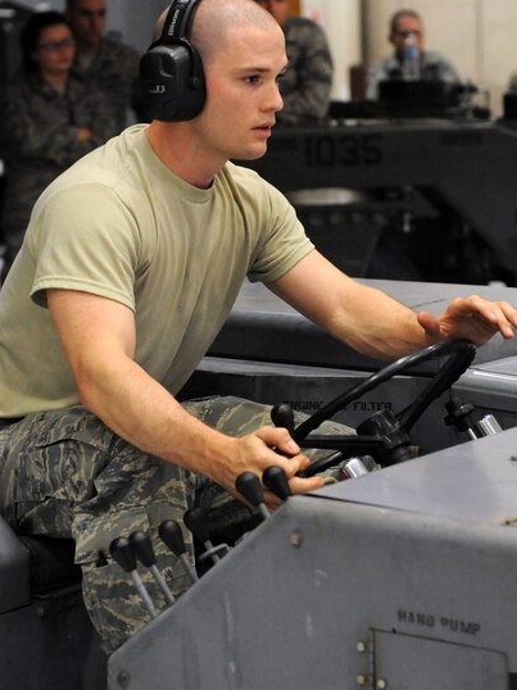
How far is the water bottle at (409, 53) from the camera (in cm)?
985.5
